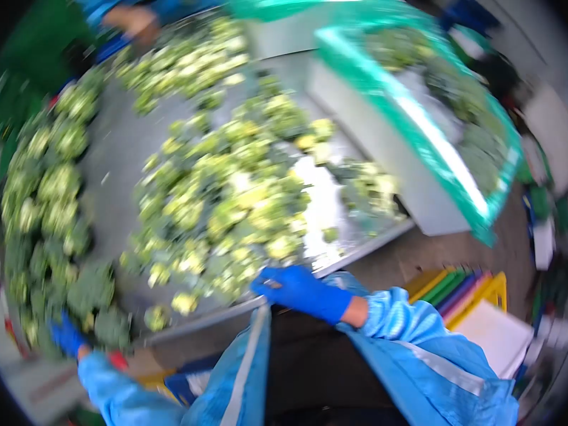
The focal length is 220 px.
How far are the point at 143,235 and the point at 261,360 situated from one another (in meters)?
0.416

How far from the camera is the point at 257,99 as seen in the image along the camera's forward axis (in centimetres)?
54.4

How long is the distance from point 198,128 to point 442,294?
127.2cm

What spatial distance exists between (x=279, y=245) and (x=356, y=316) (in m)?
0.220

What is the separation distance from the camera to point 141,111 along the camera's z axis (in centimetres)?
51.8

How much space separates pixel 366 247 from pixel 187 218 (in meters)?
0.424

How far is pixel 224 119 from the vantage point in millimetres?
551

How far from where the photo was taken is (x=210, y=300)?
1.594ft

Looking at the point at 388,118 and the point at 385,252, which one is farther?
the point at 385,252

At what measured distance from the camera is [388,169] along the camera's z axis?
1.658ft

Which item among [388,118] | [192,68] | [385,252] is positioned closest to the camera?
[388,118]

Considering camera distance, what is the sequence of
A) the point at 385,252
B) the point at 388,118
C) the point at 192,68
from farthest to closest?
1. the point at 385,252
2. the point at 192,68
3. the point at 388,118

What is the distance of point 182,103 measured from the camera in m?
0.552

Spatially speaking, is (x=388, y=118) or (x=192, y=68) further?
(x=192, y=68)

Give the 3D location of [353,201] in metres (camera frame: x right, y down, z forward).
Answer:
(0.163, -0.028, 0.493)

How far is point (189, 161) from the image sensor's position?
474 mm

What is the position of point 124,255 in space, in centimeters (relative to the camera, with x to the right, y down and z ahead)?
(-42.5, 11.4, 45.7)

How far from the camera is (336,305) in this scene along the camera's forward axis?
1.031 feet

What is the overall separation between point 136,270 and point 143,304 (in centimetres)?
11.8

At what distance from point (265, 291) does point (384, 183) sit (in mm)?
381

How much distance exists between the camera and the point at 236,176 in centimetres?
42.3

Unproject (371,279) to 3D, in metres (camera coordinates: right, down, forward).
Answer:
(0.680, 0.520, 1.554)
